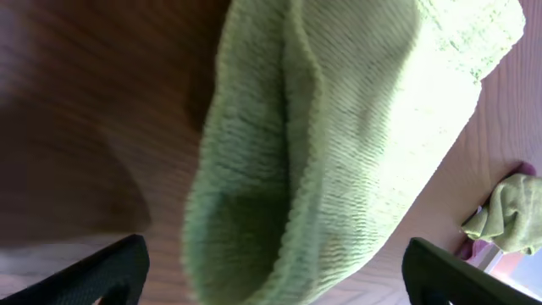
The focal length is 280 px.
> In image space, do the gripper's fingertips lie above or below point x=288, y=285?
Above.
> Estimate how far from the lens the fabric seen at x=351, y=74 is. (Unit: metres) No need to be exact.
0.11 meters.
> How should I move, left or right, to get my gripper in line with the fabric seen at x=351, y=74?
Right.
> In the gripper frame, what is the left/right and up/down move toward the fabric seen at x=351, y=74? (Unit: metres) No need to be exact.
Right 0.03 meters / up 0.05 meters.
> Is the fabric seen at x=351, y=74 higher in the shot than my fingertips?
Yes.
